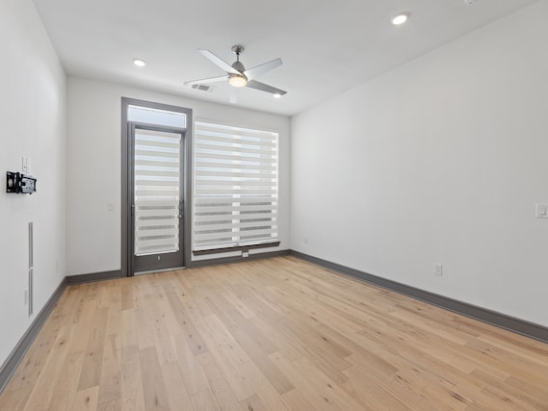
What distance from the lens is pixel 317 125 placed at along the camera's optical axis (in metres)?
4.82

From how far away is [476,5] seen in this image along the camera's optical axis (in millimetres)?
2319

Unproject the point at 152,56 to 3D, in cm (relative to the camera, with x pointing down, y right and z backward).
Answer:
(-185, -150, -313)

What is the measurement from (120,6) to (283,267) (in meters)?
4.08

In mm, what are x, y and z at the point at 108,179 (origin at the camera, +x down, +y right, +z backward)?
(-396, -2536, -3855)

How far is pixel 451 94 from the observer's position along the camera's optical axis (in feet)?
9.50

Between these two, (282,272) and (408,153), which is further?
(282,272)

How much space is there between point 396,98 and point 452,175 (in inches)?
50.8

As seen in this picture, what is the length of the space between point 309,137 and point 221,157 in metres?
1.78

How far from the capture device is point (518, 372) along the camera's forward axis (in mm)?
1873

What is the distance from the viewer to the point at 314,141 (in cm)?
490

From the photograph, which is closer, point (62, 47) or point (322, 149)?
point (62, 47)

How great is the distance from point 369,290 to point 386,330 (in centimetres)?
111

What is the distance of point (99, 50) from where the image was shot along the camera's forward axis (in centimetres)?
300

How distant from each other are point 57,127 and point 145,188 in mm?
1375

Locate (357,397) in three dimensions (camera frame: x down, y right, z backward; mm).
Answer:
(1209, 528, -1609)

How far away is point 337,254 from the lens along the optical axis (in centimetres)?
437

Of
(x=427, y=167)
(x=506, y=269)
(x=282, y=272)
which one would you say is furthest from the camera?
(x=282, y=272)

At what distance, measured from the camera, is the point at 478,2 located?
228 centimetres

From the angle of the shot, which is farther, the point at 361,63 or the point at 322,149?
the point at 322,149

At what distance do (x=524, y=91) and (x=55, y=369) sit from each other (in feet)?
14.9

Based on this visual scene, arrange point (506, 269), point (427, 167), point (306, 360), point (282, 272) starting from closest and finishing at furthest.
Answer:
point (306, 360) → point (506, 269) → point (427, 167) → point (282, 272)

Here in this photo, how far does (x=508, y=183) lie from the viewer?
8.16 ft
